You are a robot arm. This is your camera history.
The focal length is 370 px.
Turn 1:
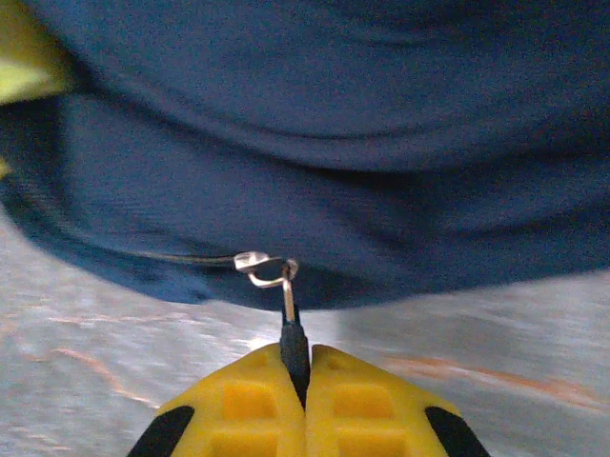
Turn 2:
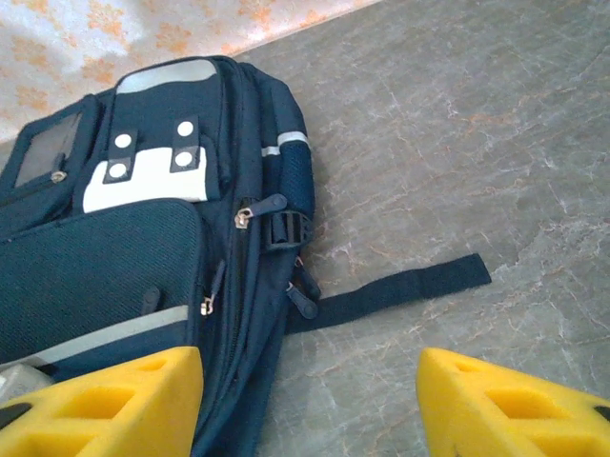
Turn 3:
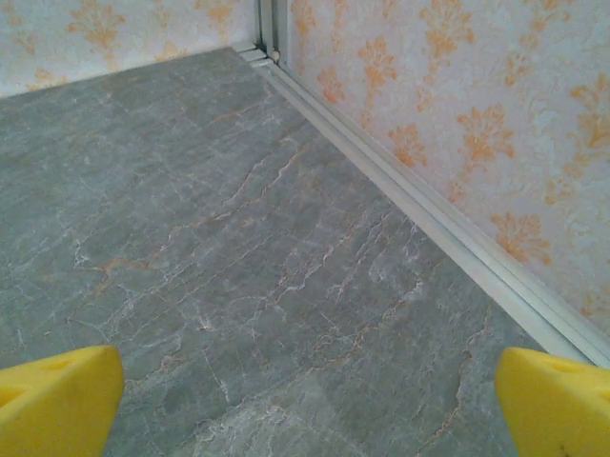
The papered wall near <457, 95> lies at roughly 31.0 centimetres from the camera.
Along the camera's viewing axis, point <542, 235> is 29.3 centimetres out.
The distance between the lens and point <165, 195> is 29.2 centimetres.
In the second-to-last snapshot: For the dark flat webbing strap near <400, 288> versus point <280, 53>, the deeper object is point <280, 53>.
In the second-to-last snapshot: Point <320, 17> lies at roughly 53.8 centimetres from the camera.
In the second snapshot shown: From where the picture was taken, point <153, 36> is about 56.4 centimetres away.
